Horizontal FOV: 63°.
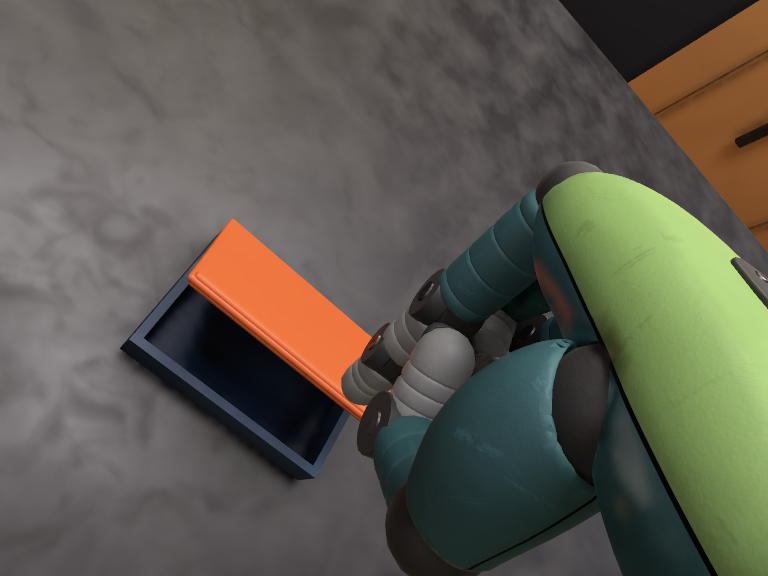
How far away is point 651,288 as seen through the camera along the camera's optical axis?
0.314 ft

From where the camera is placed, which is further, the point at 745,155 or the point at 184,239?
the point at 745,155

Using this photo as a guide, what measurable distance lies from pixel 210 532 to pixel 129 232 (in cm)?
17.6

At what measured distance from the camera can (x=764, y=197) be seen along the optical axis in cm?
199.1

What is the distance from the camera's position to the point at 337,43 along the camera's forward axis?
507 millimetres

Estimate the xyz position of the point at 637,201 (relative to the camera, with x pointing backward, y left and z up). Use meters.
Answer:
(-0.116, -0.047, 0.016)

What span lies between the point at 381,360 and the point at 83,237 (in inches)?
9.64

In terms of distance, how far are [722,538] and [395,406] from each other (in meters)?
0.091

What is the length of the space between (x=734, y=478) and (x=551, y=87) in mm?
658

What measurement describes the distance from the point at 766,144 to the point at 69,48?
201.5 centimetres

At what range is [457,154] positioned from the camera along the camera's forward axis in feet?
1.807

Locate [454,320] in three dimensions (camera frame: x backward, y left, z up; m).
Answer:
(-0.162, -0.018, -0.008)

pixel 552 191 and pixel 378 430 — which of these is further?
pixel 378 430

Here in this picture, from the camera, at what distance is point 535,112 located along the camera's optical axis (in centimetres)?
63.9

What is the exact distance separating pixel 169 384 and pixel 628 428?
311 mm

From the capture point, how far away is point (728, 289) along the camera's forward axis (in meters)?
0.094

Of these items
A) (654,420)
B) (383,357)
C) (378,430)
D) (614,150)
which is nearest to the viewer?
(654,420)

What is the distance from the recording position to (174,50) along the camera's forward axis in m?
0.419

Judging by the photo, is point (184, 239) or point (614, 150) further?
point (614, 150)

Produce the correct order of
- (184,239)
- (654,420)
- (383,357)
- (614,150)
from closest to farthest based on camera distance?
1. (654,420)
2. (383,357)
3. (184,239)
4. (614,150)

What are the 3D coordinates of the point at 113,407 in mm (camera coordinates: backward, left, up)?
(-333, 144, -64)

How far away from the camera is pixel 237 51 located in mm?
448

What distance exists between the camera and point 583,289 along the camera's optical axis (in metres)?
0.105
